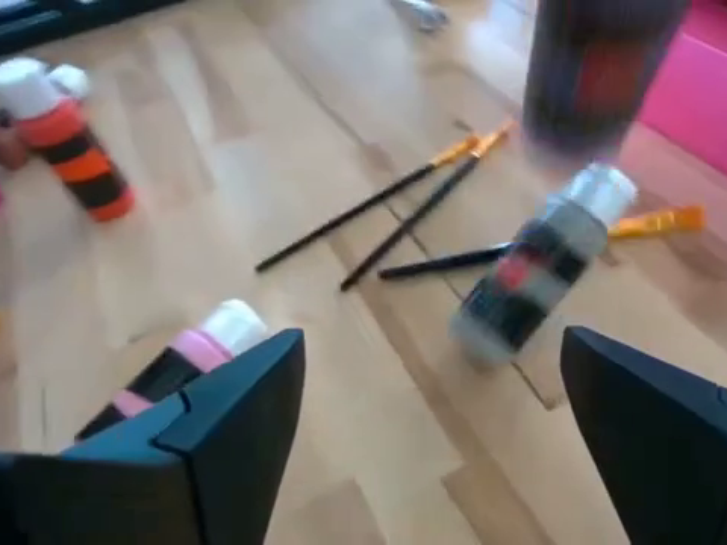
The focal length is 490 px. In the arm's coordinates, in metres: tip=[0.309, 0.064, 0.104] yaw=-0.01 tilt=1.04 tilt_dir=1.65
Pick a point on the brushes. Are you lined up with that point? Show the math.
Brushes: pixel (412, 221)
Going straight down, the gripper lands at: (469, 493)
Offset right in the image ~ -0.022 m
Offset up in the image ~ 0.154 m
Image right, in the arm's axes = (cos(yaw), sin(yaw)) = (cos(-0.01), sin(-0.01)) = (1.000, -0.010)
Image up, in the arm's axes = (-sin(yaw), cos(yaw)) = (0.010, 1.000)
Move = offset right * image right + offset up * image up = -0.022 * (1.000, -0.010) + 0.154 * (0.010, 1.000) = (-0.020, 0.154) m
Target = tip + move = (0.309, 0.064) + (-0.020, 0.154) = (0.289, 0.218) m
Distance to move = sqrt((-0.020)**2 + 0.154**2) = 0.155 m
Lined up (within 0.02 m)? 0.155 >= 0.02, so no
